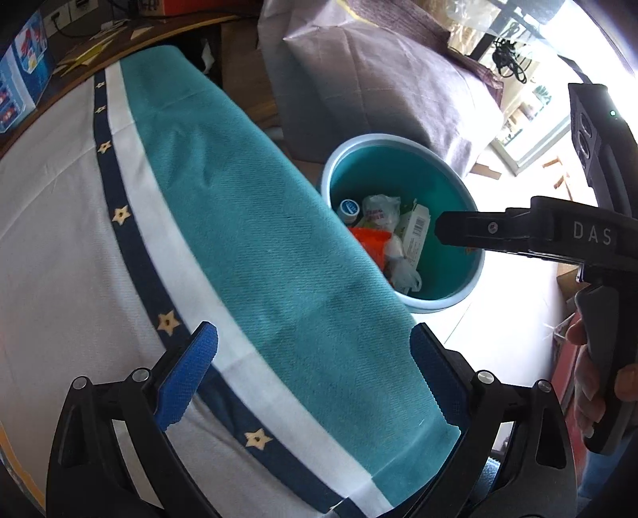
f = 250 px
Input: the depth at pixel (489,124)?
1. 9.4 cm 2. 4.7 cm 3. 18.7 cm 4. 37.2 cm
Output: 4
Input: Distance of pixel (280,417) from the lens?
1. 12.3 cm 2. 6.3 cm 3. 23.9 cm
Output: 1
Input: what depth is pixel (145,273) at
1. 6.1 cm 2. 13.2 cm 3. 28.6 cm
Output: 2
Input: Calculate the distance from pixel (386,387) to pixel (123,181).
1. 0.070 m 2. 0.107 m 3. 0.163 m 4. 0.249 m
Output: 4
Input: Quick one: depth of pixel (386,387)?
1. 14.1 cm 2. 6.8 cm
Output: 1
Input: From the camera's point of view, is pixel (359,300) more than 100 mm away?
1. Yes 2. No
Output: 1
